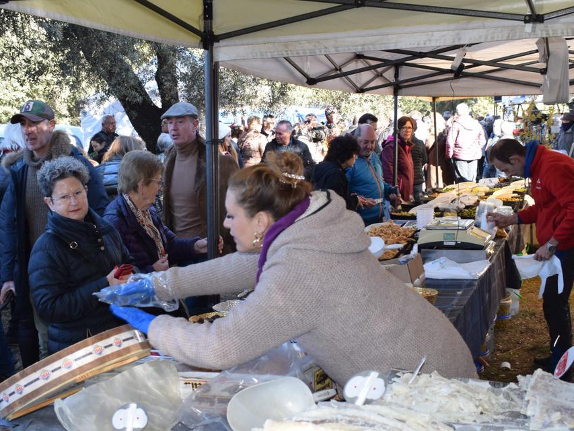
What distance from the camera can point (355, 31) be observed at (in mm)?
4322

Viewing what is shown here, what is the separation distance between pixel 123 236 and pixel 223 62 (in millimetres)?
1581

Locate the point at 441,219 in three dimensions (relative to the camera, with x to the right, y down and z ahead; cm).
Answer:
(126, 4, 545)

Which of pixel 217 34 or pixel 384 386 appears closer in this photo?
pixel 384 386

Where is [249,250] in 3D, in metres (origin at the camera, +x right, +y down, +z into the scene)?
(-0.13, 0.12, 2.26)

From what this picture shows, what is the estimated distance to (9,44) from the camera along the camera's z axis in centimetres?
951

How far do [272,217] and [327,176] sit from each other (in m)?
3.93

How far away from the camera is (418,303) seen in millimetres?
2193

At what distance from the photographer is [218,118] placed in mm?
4391

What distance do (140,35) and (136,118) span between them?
7.64m

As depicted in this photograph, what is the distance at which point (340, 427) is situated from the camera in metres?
1.43

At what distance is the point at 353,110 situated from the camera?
25073 millimetres

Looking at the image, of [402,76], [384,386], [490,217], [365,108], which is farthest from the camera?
[365,108]

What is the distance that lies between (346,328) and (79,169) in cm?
183

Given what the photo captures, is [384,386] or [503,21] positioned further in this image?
[503,21]

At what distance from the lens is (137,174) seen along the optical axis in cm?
388

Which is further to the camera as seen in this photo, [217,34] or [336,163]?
[336,163]

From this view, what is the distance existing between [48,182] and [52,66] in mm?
7643

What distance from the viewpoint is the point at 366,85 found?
27.9 feet

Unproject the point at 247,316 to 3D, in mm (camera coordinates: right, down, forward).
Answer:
(-108, 273, 1781)

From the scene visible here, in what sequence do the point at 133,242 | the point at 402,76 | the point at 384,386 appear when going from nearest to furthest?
the point at 384,386
the point at 133,242
the point at 402,76

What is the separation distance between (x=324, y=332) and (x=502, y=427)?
0.58 metres

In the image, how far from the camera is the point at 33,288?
2.93m
